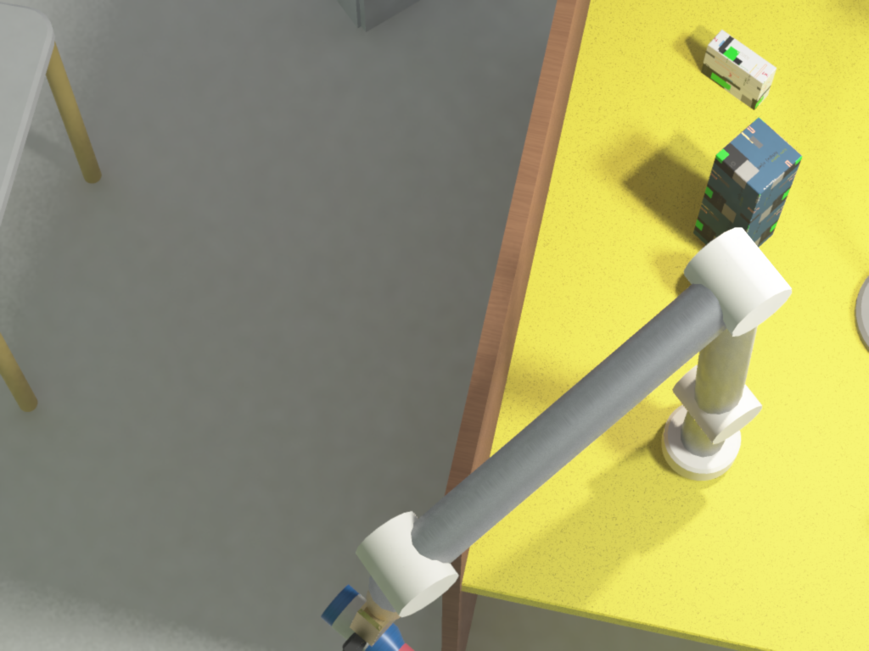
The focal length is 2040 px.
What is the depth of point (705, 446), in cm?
226.8
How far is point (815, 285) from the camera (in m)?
2.42
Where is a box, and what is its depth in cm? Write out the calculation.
Location: (737, 69)
Edges: (707, 48), (768, 91)
Apparent size = sqrt((768 - 707)^2 + (91 - 48)^2) = 75 px
True size: about 9.1 cm
Depth = focal length * true size / apparent size = 2040 * 9.1 / 75 = 247.5 cm
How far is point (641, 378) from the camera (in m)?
1.83
